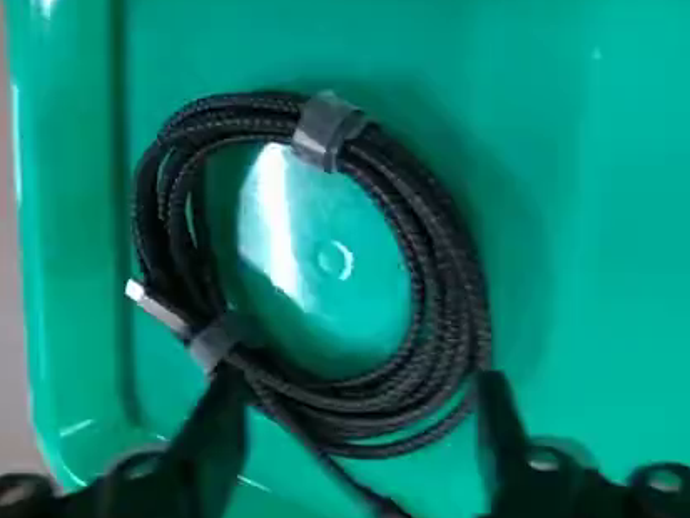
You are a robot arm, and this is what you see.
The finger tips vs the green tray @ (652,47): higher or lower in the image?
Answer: lower
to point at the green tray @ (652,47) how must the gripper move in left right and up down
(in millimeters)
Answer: right: 79; up: 85
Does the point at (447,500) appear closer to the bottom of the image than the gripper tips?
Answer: yes
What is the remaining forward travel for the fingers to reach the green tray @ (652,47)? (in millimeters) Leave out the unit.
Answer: 35
